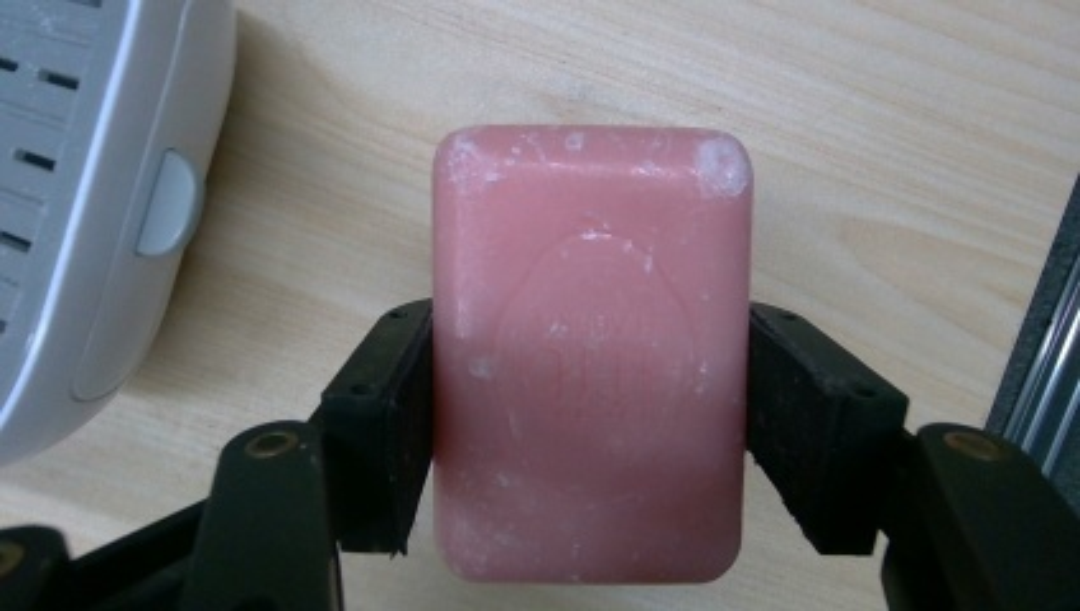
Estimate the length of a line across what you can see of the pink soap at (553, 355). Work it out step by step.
Real span ≈ 4.6 cm
Endpoints: (436, 355), (745, 355)
Span in pixels = 745 - 436 = 309 px
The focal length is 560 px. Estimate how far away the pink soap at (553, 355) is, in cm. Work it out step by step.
Depth = focal length * real span / span in pixels = 560 * 4.6 / 309 = 8.3 cm
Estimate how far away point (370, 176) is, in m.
0.144
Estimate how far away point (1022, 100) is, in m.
0.148
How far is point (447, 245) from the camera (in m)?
0.081
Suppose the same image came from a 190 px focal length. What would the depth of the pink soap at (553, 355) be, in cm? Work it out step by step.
Depth = focal length * real span / span in pixels = 190 * 4.6 / 309 = 2.8 cm
